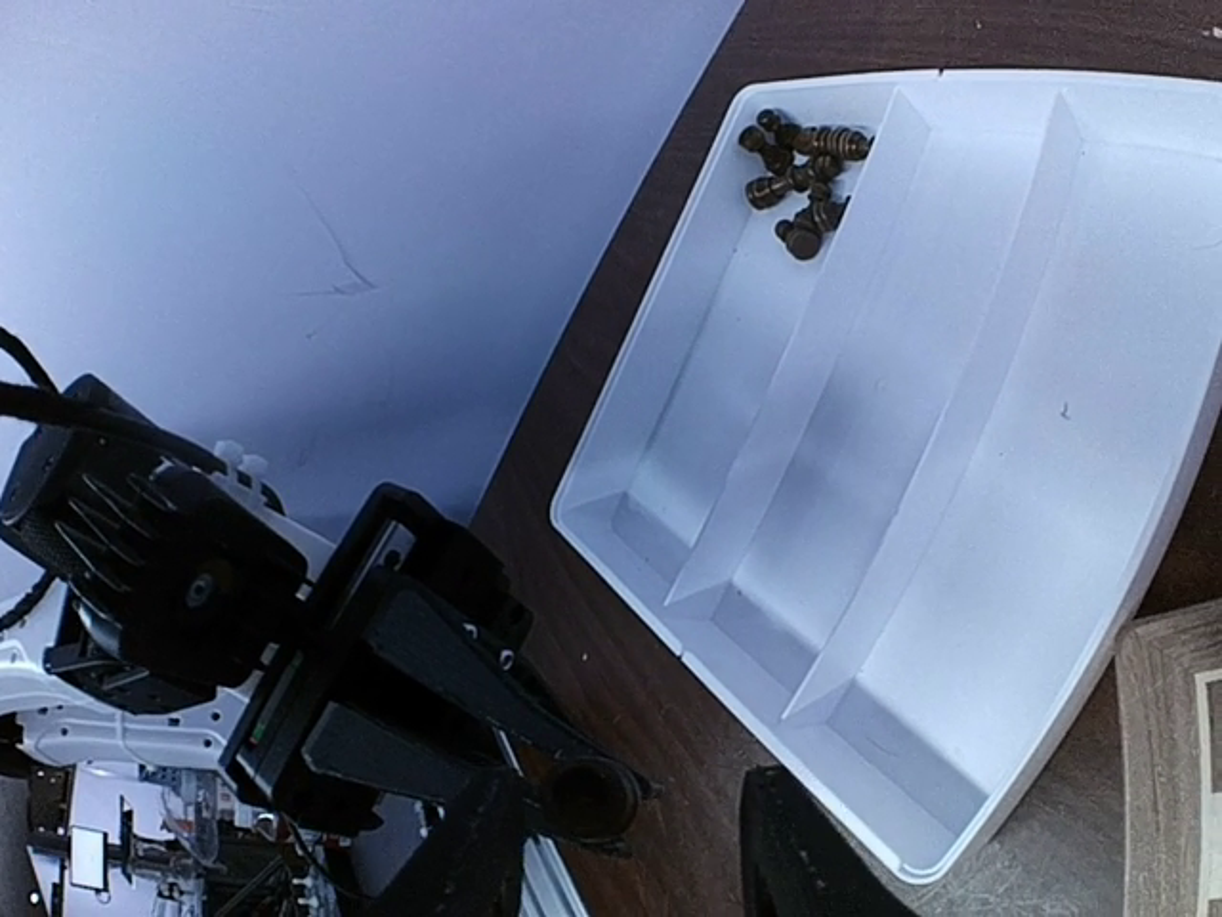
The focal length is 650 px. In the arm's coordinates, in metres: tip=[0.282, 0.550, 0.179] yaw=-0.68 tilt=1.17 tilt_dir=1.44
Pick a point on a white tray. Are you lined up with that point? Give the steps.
White tray: pixel (881, 476)
Going straight down, the gripper lands at: (991, 748)
Error right in the image: about -0.025 m
Error up in the image: about 0.111 m
Image right, in the arm's axes = (cos(yaw), sin(yaw)) = (cos(-0.68), sin(-0.68)) = (0.778, -0.629)
Image up, in the arm's axes = (-sin(yaw), cos(yaw)) = (0.629, 0.778)
Move = error right * image right + error up * image up = -0.025 * (0.778, -0.629) + 0.111 * (0.629, 0.778) = (0.050, 0.102) m
Target = tip + move = (0.282, 0.550) + (0.050, 0.102) = (0.332, 0.652) m
Length of the move = sqrt(0.050^2 + 0.102^2) = 0.114 m
Lined up (within 0.02 m)? 0.114 >= 0.02, so no
